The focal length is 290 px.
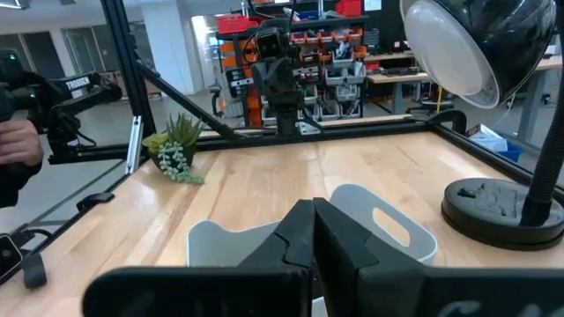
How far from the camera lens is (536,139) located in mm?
2576

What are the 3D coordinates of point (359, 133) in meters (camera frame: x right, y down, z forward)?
(0.195, -0.069, 0.732)

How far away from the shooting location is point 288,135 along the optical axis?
733mm

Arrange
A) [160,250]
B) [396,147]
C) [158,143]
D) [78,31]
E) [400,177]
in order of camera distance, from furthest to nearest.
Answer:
[78,31] > [396,147] > [158,143] > [400,177] > [160,250]

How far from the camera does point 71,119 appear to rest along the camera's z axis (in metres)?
0.745

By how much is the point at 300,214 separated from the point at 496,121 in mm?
3760

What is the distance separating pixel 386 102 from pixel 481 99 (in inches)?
136.35

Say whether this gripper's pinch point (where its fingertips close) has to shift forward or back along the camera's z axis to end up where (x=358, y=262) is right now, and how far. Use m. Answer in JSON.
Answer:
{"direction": "back", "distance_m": 0.050}

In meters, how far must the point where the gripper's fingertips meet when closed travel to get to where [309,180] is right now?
0.428

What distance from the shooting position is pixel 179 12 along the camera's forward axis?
458.7cm

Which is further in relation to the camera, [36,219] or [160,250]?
[36,219]

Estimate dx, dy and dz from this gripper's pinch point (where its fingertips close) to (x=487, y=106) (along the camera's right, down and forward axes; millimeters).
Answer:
(165, -65, 133)

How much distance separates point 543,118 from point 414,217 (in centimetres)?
339.5

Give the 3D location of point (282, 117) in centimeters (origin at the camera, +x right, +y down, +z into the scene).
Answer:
(-0.2, -10.7, 71.5)

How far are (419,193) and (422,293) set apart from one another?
1.542 ft

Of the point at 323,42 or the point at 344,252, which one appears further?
the point at 323,42

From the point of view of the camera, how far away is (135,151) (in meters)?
0.668

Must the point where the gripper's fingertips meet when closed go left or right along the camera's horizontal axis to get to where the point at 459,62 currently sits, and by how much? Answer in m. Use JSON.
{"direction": "right", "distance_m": 0.130}

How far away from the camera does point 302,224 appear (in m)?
0.081

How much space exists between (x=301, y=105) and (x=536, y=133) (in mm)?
3022

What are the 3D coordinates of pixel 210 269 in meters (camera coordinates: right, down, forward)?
(-0.009, 0.014, 0.036)

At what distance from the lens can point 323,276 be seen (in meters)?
0.085

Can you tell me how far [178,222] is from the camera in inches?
17.26

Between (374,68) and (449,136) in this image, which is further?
(374,68)

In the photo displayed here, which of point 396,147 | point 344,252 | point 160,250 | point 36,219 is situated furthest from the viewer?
point 36,219

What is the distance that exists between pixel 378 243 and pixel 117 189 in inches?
24.23

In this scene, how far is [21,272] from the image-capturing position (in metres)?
0.360
